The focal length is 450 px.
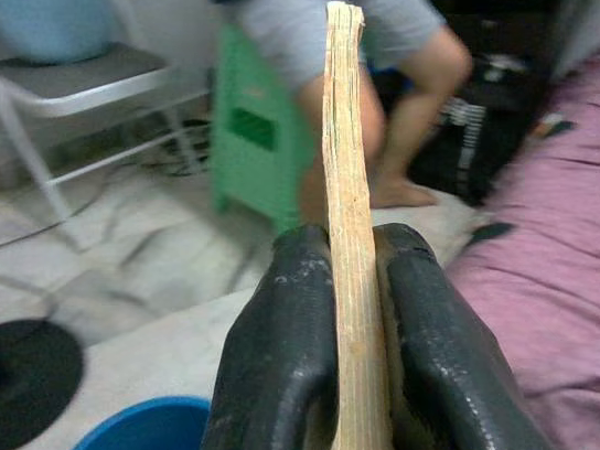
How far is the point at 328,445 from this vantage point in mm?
63

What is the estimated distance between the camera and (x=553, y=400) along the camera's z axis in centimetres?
41.2

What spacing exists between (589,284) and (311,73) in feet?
1.704

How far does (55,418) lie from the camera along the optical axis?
2.805 feet

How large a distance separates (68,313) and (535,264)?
92.5 cm

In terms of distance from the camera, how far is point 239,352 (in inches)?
2.42

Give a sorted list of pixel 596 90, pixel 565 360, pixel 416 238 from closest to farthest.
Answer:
pixel 416 238 < pixel 565 360 < pixel 596 90

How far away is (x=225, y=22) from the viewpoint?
928 mm

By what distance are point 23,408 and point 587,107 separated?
1317mm

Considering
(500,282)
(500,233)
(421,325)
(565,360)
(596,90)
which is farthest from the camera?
(596,90)

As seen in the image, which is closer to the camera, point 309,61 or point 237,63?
point 309,61

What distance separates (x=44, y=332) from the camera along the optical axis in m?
0.956

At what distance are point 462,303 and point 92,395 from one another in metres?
0.974

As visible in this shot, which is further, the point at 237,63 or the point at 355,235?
the point at 237,63

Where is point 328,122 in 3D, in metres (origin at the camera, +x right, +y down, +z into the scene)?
(0.007, -0.025, 0.111)

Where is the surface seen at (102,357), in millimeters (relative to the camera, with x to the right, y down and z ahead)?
(-402, 270, 935)

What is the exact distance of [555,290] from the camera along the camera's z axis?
0.525 m

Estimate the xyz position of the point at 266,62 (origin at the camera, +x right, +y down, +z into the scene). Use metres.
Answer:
(-0.061, -0.296, 0.816)

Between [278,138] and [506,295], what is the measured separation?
61.1 cm

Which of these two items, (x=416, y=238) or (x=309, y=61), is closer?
(x=416, y=238)

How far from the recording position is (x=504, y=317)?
500mm

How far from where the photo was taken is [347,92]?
0.383 feet

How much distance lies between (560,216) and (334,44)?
2.222 ft
